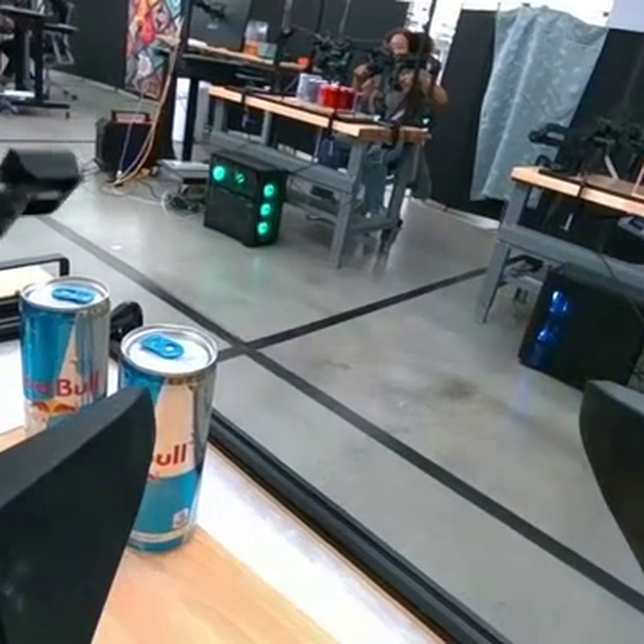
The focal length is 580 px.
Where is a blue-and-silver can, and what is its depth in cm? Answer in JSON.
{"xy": [169, 351], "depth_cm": 32.1}
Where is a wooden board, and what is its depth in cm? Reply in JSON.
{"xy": [287, 108], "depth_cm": 350.3}
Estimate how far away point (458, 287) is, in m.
3.632
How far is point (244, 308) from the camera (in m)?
2.799
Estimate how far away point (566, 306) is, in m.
2.565
